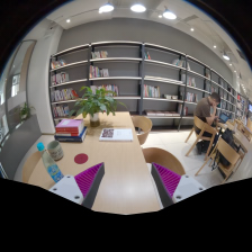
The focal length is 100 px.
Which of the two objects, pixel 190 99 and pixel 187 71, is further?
pixel 190 99

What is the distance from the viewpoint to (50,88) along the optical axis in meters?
1.67

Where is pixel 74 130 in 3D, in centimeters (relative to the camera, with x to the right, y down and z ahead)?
(-36.3, 3.0, 62.5)

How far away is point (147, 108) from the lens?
7.880 feet

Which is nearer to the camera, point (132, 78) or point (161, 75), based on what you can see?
point (132, 78)

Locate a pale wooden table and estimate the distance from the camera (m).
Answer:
(122, 158), 0.537 m

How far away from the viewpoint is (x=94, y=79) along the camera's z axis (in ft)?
5.72

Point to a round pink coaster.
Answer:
(80, 159)

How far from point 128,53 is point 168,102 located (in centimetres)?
158.4

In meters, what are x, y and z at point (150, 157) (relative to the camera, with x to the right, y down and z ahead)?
(0.173, 0.226, 0.676)

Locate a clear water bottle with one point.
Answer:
(51, 162)

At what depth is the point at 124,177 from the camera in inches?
16.43

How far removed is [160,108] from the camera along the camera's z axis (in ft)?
7.94

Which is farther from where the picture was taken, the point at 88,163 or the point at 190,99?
the point at 190,99

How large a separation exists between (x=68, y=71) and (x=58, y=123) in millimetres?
1433

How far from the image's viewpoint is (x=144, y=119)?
1172 millimetres

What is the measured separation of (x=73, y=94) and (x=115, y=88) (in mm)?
967

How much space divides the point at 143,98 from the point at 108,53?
4.366ft

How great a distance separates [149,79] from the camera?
1.84 meters

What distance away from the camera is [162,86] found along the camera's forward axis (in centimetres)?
215.7
